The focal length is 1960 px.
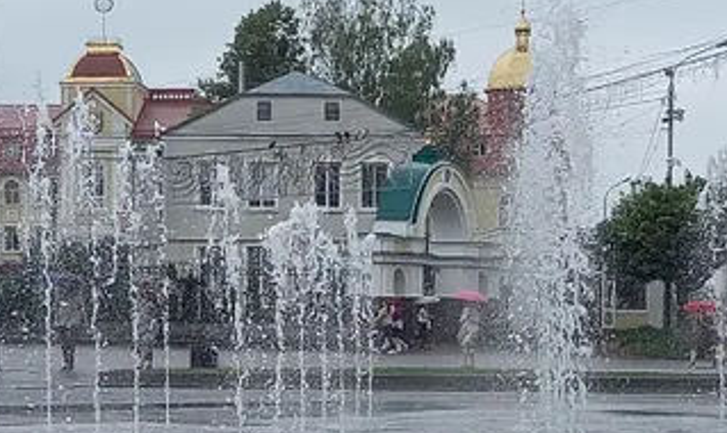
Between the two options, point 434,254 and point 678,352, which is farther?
point 434,254

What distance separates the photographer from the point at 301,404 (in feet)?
94.6

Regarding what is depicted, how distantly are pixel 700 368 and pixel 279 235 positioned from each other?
13.5m

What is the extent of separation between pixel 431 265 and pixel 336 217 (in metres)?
3.73

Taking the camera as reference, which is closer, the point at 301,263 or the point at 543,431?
the point at 543,431

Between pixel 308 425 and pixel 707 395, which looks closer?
pixel 308 425

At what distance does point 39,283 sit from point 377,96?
20596 millimetres

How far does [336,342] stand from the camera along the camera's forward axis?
186 feet

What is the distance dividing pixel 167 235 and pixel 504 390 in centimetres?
3538

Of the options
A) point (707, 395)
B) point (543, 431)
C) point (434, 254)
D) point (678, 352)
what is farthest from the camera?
point (434, 254)

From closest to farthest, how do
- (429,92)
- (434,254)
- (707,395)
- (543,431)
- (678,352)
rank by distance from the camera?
(543,431), (707,395), (678,352), (434,254), (429,92)

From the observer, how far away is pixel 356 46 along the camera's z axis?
78.8m

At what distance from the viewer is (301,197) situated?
67.7 metres

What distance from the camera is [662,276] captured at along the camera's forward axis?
2508 inches

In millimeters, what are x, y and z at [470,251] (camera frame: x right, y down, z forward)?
(3715, 1226, 68120)

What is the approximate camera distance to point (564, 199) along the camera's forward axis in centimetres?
1542

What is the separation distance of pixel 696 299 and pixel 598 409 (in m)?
37.0

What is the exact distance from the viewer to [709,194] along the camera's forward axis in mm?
65978

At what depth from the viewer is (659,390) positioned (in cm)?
3506

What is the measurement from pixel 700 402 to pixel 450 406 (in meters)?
4.68

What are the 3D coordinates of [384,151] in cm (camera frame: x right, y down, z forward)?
(70, -222, 6728)

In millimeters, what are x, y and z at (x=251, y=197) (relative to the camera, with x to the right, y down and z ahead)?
(-3858, -666, 67987)

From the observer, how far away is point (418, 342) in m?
62.9
